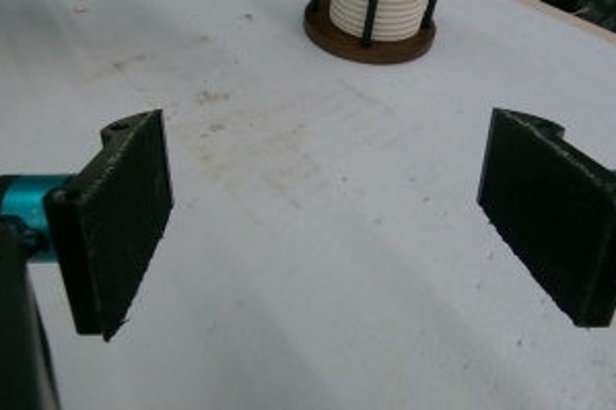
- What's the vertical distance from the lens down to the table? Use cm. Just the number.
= 17.7
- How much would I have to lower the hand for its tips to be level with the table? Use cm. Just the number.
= 9.4
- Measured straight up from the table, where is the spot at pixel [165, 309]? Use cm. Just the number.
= 0.0
